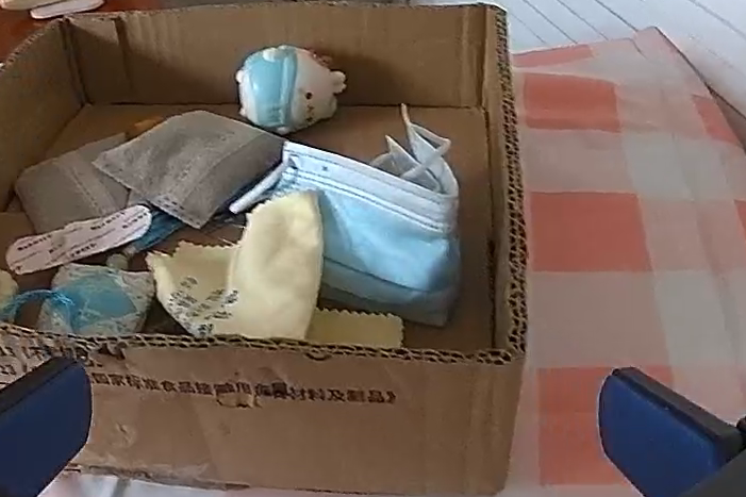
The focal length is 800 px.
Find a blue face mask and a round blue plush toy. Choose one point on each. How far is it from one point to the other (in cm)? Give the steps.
Blue face mask: pixel (388, 212), depth ≈ 29.4 cm
Round blue plush toy: pixel (288, 87), depth ≈ 39.9 cm
Offset across the image ≈ 7.4 cm
Depth offset = 39.9 − 29.4 = 10.5 cm
Straight-line distance = √(offset across the image² + depth offset²) = √(7.4² + 10.5²) = 12.8 cm
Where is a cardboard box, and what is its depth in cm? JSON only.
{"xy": [282, 414], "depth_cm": 23.2}
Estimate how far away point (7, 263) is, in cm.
32.3
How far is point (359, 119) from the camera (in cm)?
43.7
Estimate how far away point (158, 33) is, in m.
0.435
